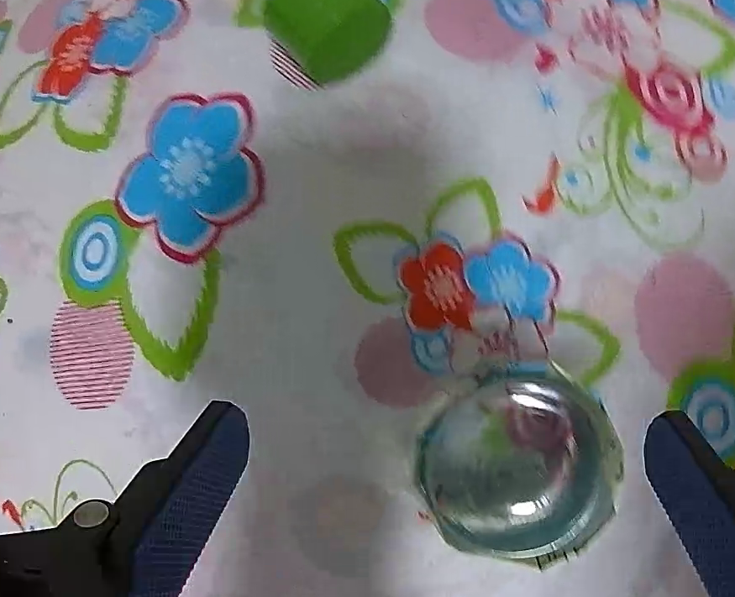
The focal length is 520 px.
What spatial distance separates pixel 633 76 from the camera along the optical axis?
0.767ft

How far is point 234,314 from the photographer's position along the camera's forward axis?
0.234 meters

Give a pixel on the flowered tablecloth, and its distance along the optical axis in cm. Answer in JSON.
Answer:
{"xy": [354, 149], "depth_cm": 24.3}

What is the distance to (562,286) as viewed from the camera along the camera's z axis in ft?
0.715

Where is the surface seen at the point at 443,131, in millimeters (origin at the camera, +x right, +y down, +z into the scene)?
(36, -81, 239)

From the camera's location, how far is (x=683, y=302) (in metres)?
0.209

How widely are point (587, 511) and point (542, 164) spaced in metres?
0.162

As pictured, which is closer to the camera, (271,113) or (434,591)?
(434,591)

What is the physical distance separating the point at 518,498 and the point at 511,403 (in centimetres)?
2.9

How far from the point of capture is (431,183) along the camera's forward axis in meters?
0.235

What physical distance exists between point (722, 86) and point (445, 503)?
0.885 feet

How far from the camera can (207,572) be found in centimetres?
21.1

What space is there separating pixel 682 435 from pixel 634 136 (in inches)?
7.43

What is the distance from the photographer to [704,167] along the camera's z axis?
219 mm

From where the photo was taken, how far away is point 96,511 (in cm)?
7.8

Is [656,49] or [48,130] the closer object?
[656,49]

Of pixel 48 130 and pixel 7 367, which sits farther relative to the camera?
pixel 48 130

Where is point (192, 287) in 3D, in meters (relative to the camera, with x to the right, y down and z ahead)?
(-0.085, -0.004, 0.240)

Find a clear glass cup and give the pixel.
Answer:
(517, 464)
